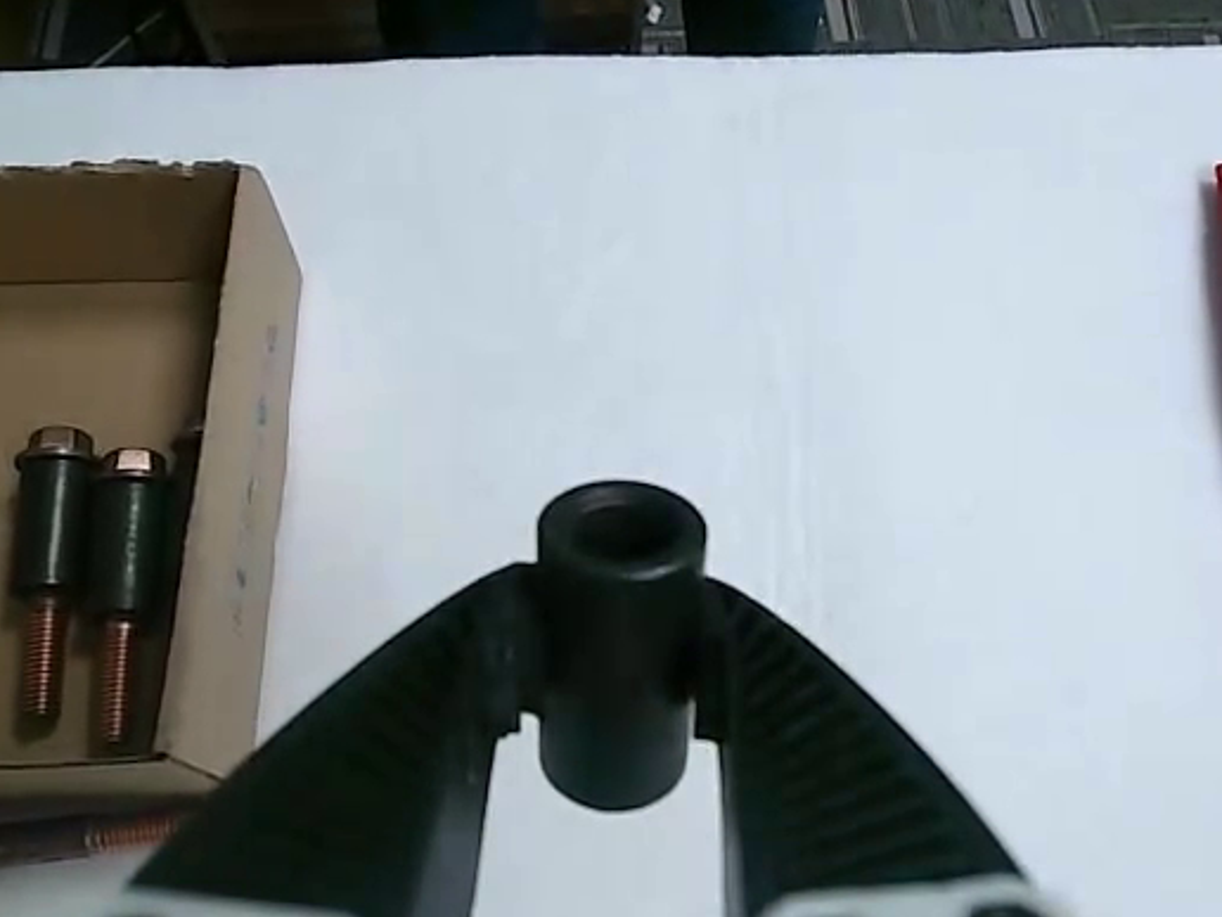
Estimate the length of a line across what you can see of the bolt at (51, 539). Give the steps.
Real span ≈ 7.7 cm
Edge pixels: (46, 726), (55, 427)
Apparent span = √((55 - 46)² + (726 - 427)²) = 299 px
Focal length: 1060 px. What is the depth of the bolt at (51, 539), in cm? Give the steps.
Depth = focal length · real span / apparent span = 1060 · 7.7 / 299 = 27.3 cm
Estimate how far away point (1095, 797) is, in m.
0.273
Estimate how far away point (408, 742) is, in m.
0.102
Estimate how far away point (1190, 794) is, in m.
0.274
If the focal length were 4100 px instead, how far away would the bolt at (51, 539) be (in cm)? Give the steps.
Depth = focal length · real span / apparent span = 4100 · 7.7 / 299 = 105.6 cm
